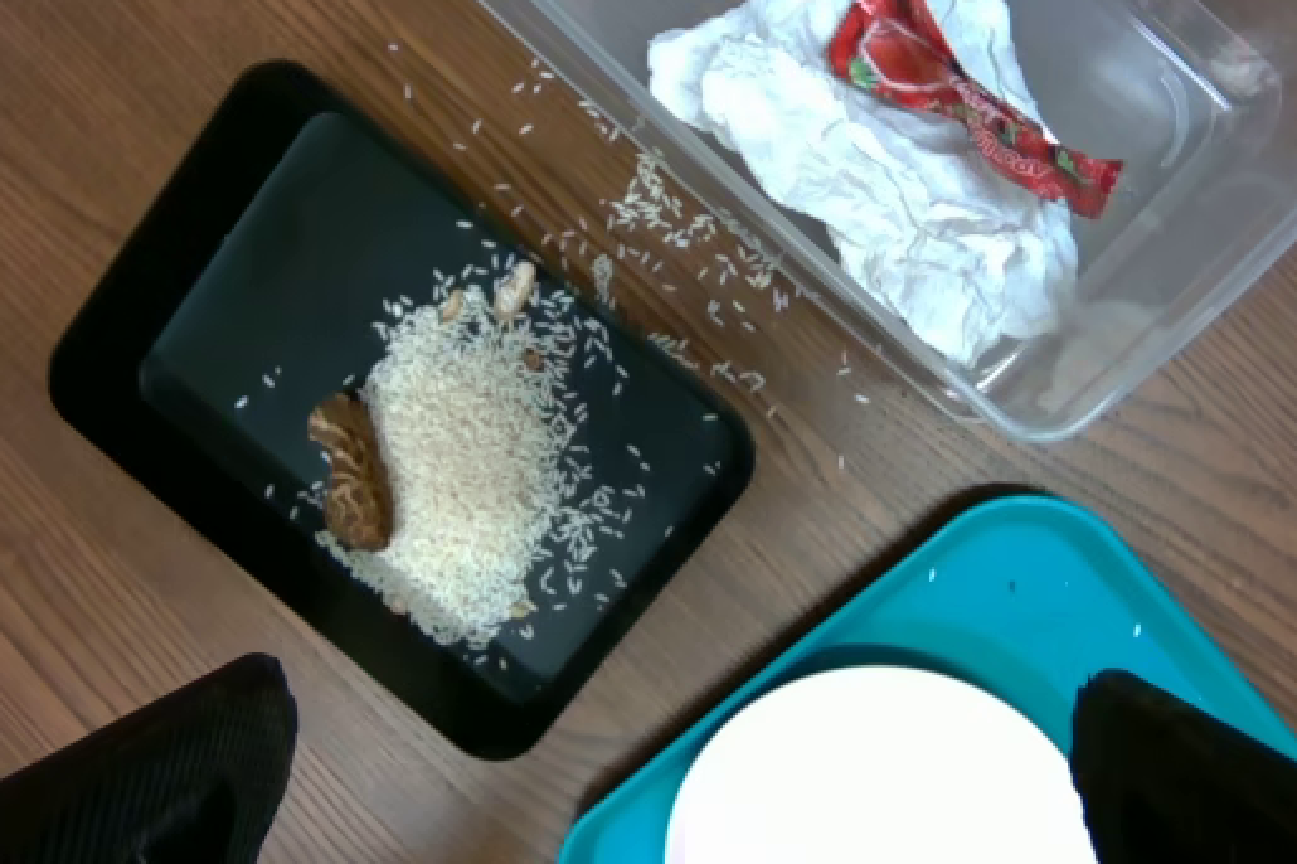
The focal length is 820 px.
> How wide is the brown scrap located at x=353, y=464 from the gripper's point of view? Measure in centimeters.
2.5 cm
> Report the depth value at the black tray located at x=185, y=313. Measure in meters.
0.383 m
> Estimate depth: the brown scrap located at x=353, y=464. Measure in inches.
14.3 in
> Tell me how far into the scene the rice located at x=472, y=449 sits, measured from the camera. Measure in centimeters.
37.3 cm
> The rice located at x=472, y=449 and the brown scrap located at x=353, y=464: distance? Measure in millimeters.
52 mm
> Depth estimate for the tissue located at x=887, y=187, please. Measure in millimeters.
311 mm
